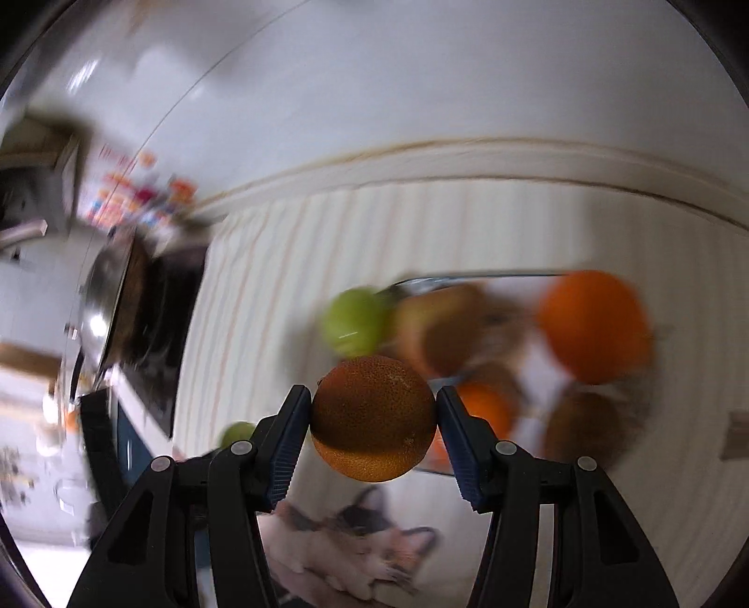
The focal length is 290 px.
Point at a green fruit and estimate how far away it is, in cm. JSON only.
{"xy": [358, 320], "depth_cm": 20.6}
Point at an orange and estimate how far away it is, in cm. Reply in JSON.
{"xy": [373, 416], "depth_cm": 9.8}
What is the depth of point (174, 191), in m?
0.429
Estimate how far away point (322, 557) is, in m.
0.246
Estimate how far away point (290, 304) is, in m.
0.348
